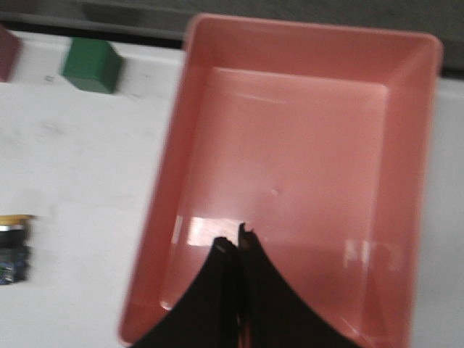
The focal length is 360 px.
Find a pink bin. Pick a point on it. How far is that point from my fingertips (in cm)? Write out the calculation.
Where the fingertips would meet: pixel (238, 263), depth ≈ 11.7 cm
Pink bin: pixel (299, 137), depth ≈ 42.4 cm
Forward = object depth − fingertip depth = 42.4 − 11.7 = 30.7 cm
Right of the fingertips ≈ 7.9 cm
Down from the fingertips ≈ -6.5 cm
Distance = √(forward² + right² + down²) = √(30.7² + 7.9² + (-6.5)²) = 32.4 cm
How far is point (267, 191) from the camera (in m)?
0.41
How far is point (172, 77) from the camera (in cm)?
44.8
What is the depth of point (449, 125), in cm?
41.9
